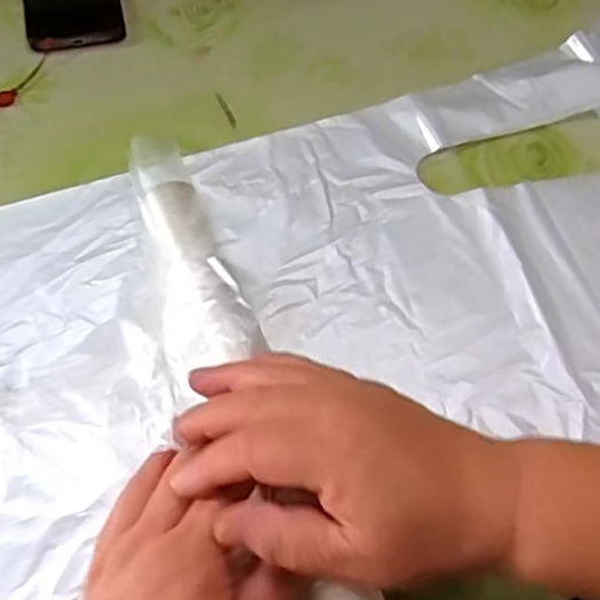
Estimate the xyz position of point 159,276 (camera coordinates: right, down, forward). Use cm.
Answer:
(-8.4, -1.5, 42.6)

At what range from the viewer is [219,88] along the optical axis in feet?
1.790

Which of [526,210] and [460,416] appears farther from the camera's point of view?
[526,210]

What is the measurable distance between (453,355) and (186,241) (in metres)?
0.180

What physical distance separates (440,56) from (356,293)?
0.792ft

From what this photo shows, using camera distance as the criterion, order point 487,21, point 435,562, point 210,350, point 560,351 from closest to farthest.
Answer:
point 435,562 → point 210,350 → point 560,351 → point 487,21

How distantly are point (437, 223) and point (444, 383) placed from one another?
12.0cm

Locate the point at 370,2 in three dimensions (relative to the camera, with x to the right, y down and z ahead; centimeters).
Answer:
(6.1, -25.8, 60.2)

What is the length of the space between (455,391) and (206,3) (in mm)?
401

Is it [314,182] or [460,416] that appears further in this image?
[314,182]

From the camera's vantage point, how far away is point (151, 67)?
1.821ft

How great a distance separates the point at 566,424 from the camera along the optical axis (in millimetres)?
407

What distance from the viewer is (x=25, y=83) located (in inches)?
21.53

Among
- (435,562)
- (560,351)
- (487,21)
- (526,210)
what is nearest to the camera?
(435,562)

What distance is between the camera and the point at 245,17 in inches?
23.39

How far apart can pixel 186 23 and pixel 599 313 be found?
0.402 m

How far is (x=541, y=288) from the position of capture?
17.95 inches

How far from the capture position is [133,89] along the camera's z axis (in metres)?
0.542

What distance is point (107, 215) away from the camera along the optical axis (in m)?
0.483

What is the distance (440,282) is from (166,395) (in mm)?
203

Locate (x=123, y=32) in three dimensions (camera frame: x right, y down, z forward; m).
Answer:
(-0.145, -0.221, 0.578)

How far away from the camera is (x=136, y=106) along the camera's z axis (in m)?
0.533

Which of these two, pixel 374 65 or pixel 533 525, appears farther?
pixel 374 65
